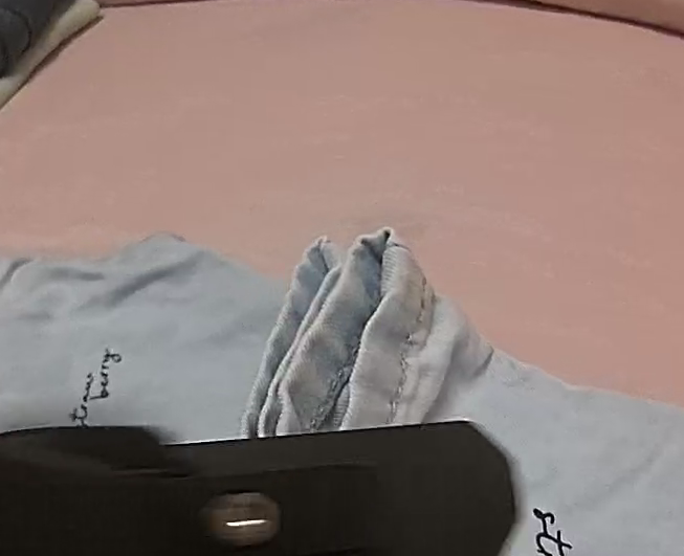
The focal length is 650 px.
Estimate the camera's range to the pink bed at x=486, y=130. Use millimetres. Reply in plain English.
The camera sees the pink bed at x=486, y=130 at a depth of 329 millimetres.

